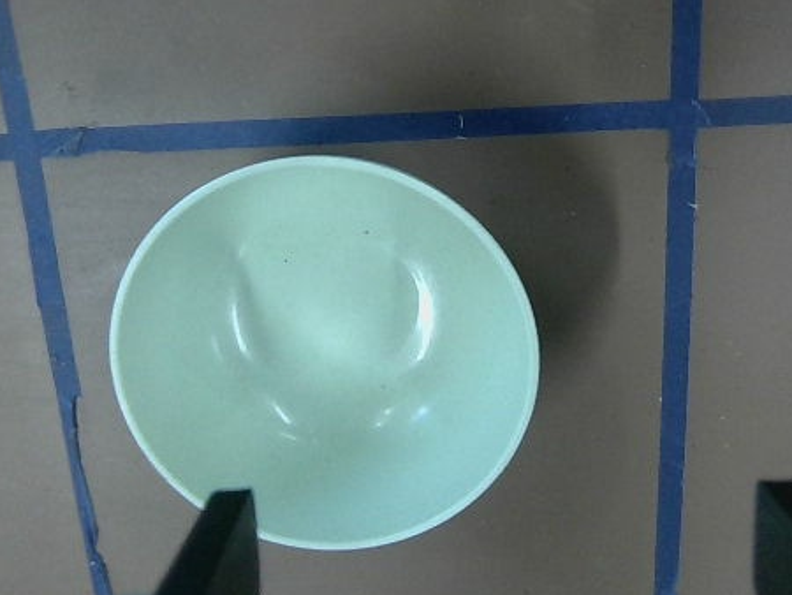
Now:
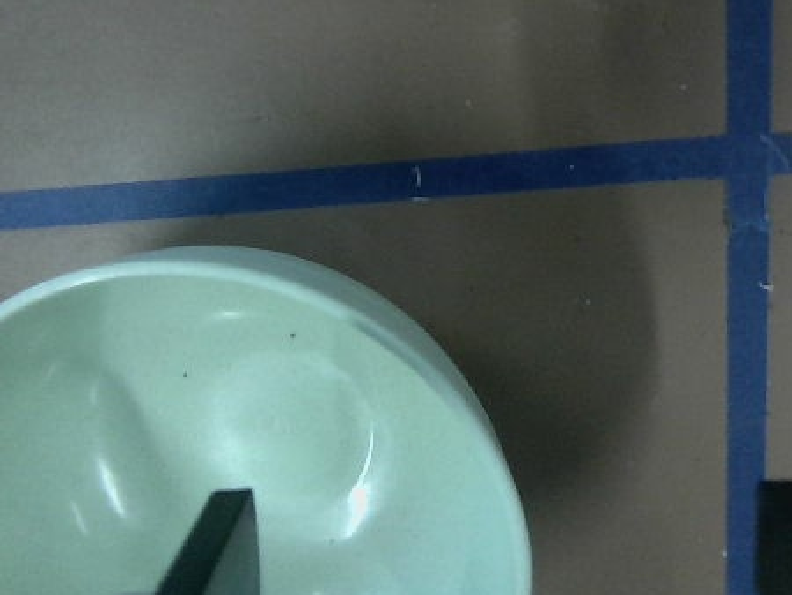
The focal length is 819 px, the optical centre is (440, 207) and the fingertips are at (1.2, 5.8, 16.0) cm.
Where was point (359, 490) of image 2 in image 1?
[406, 347]
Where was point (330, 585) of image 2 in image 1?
[381, 416]
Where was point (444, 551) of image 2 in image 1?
[470, 381]
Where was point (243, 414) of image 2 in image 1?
[325, 292]
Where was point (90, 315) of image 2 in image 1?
[240, 208]
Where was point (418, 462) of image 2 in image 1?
[453, 321]
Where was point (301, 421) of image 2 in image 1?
[367, 297]
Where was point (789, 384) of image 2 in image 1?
[707, 275]
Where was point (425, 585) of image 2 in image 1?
[453, 410]
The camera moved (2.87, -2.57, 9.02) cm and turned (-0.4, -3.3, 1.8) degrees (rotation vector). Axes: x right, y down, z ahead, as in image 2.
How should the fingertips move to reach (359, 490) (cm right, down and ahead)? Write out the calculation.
Same point in image 1: (406, 347)
Lens distortion: small
With the camera's turn undone = (406, 347) rotated by (0.4, 3.3, -1.8) degrees = (458, 341)
Shift in y = 341 - 490 = -149 px
Pixels from centre = 341 - 207 = 134 px
Depth = (focal length * move down - pixels from centre * move ahead) / shift = (819 * (-2.57) - 134 * 9.02) / (-149) = (-2104.83 - 1208.68) / (-149) = -3313.51 / (-149) = 22.2 cm
Right of the camera = (x - centre x) * depth / focal length = (359 - 440) * 22.2 / 819 = -2.2 cm
Down from the camera = (y - centre y) * depth / focal length = (490 - 207) * 22.2 / 819 = 7.7 cm
From the fingertips = (right, down, depth) - fingertips = (-2.2, 7.7, 22.2) - (1.2, 5.8, 16.0) = (-3.4, 1.9, 6.2) cm
Would closing now pinch that exact spot? no
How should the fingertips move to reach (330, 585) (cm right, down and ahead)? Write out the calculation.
Same point in image 1: (381, 416)
Lens distortion: small
With the camera's turn undone = (381, 416) rotated by (0.4, 3.3, -1.8) degrees = (435, 410)
Shift in y = 410 - 585 = -175 px
Pixels from centre = 410 - 207 = 203 px
Depth = (focal length * move down - pixels from centre * move ahead) / shift = (819 * (-2.57) - 203 * 9.02) / (-175) = (-2104.83 - 1831.06) / (-175) = -3935.89 / (-175) = 22.5 cm
Right of the camera = (x - centre x) * depth / focal length = (330 - 440) * 22.5 / 819 = -3.0 cm
Down from the camera = (y - centre y) * depth / focal length = (585 - 207) * 22.5 / 819 = 10.4 cm
From the fingertips = (right, down, depth) - fingertips = (-3.0, 10.4, 22.5) - (1.2, 5.8, 16.0) = (-4.2, 4.6, 6.5) cm
Would closing now pinch that exact spot? no
